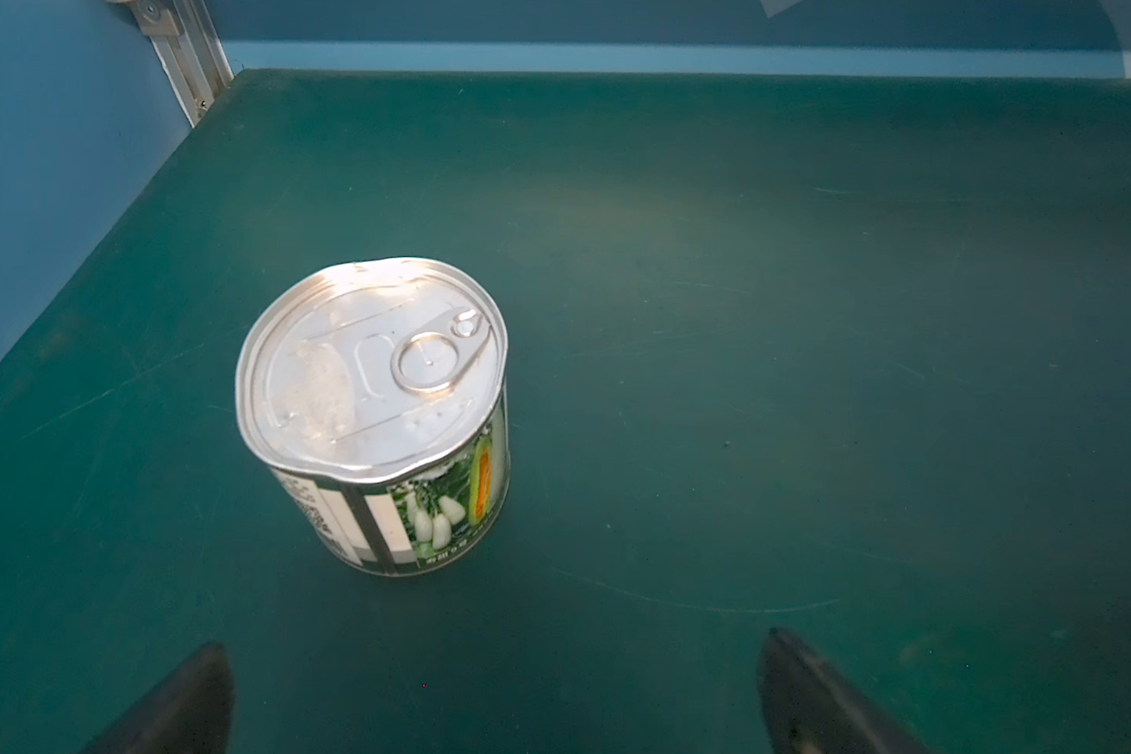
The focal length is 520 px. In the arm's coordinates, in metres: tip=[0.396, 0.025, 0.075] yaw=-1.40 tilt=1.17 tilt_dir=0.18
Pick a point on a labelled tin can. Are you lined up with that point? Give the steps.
Labelled tin can: at (377, 408)
Going straight down, the gripper lands at: (491, 725)
Gap right in the picture ~ -0.028 m
Gap up in the picture ~ 0.058 m
Picture right, in the arm's axes = (cos(yaw), sin(yaw)) = (cos(-1.40), sin(-1.40)) = (0.170, -0.985)
Picture up, in the arm's axes = (-sin(yaw), cos(yaw)) = (0.985, 0.170)
Move = gap right * picture right + gap up * picture up = -0.028 * (0.170, -0.985) + 0.058 * (0.985, 0.170) = (0.052, 0.037) m
Goal = tip + move = (0.396, 0.025) + (0.052, 0.037) = (0.448, 0.062) m
Length of the move = sqrt(0.052**2 + 0.037**2) = 0.064 m
Lined up (within 0.02 m)? 0.064 >= 0.02, so no
